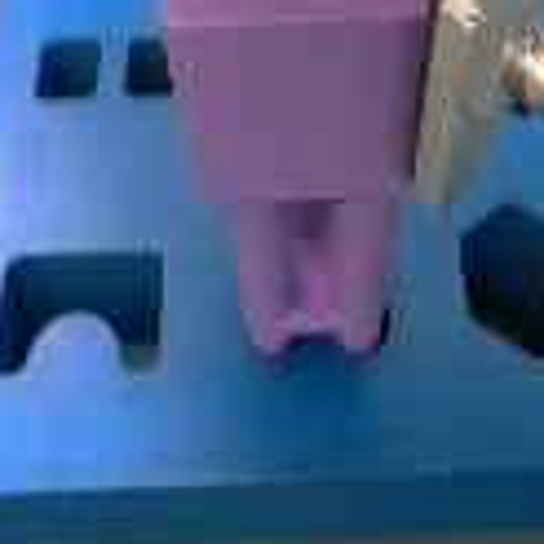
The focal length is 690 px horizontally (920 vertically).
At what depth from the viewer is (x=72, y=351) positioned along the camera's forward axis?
20.9 cm

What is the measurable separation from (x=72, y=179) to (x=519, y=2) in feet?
0.546

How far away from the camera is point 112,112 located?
0.244 m

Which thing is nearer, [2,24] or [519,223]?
[519,223]

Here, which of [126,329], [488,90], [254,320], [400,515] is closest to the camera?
[488,90]

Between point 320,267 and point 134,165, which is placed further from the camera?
point 134,165

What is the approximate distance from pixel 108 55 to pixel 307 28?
15.8cm

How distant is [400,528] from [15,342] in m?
0.132

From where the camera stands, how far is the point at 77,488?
0.193 m

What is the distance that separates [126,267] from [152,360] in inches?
1.60

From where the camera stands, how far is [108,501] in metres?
0.200

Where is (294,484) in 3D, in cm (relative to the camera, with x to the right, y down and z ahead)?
(0.6, 4.4, 19.5)

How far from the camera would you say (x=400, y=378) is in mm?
205

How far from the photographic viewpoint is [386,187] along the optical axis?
0.144 meters

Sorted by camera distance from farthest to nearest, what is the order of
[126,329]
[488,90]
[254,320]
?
[126,329] > [254,320] > [488,90]

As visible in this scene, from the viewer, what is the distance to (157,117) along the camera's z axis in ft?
0.796

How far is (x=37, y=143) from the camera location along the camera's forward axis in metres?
0.238

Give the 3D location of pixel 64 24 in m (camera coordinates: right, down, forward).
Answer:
(-0.079, -0.071, 0.260)

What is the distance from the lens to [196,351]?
209 millimetres

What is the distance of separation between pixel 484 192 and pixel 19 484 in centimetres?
15.8

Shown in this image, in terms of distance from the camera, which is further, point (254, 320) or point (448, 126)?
point (254, 320)

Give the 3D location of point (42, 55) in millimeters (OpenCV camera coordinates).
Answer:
(-86, -61, 257)

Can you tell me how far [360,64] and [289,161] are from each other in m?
0.026
